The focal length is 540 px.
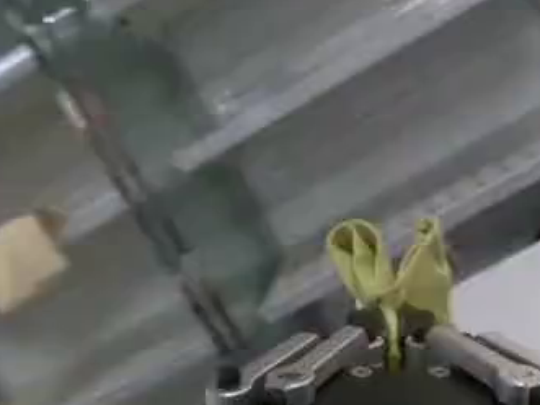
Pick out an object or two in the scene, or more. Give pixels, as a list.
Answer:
- T-shirt (424, 281)

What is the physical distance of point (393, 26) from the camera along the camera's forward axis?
3.244 ft

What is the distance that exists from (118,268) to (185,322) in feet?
1.084

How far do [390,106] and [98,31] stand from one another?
701mm

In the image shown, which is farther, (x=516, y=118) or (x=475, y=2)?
(x=516, y=118)

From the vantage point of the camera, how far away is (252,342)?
1080 millimetres

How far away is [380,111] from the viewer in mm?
1376

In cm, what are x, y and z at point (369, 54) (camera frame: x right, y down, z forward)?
(19.0, -28.1, 100.4)

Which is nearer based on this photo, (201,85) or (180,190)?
(180,190)

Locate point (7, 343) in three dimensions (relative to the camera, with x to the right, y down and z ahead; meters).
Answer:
(-0.748, 0.408, 1.710)

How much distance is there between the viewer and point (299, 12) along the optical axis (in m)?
1.397

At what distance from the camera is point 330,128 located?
4.623 feet

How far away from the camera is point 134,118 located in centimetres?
112.7

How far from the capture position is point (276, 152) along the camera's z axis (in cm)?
144.8

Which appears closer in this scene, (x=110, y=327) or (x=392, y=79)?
(x=392, y=79)

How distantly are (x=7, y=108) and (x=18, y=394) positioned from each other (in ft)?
2.776

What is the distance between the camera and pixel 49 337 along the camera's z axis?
1.688 meters

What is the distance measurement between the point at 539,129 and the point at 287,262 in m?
0.683
